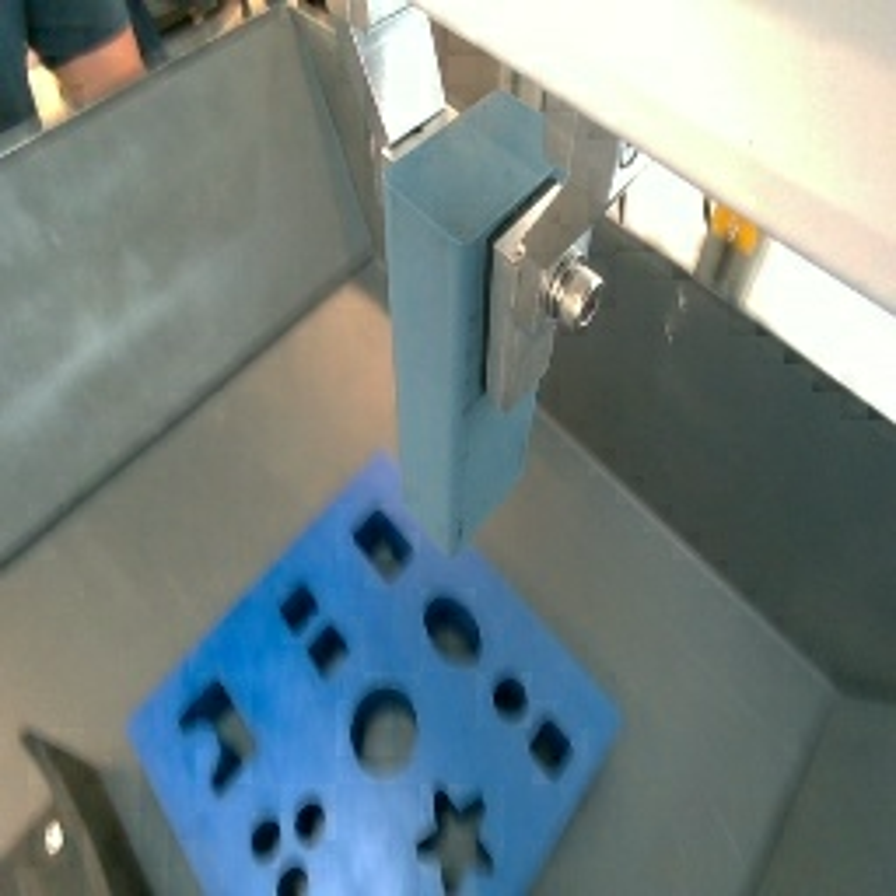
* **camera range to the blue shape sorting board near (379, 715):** 0.389 meters
